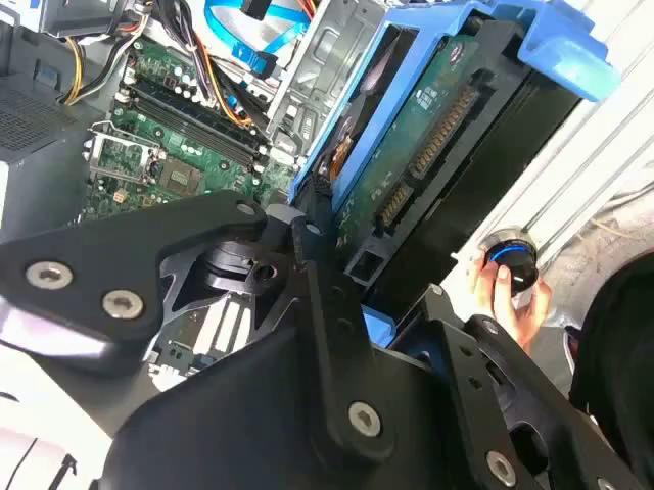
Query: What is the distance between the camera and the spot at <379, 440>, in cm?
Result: Approximately 6.1 cm.
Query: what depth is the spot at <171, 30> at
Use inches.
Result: That's 12.9 in.
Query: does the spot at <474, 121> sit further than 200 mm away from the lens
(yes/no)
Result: no
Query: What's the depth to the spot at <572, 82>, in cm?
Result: It's about 9.1 cm away.
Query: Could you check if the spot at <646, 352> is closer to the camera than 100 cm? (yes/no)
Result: yes
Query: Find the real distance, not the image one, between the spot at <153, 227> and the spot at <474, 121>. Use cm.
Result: 8.1 cm
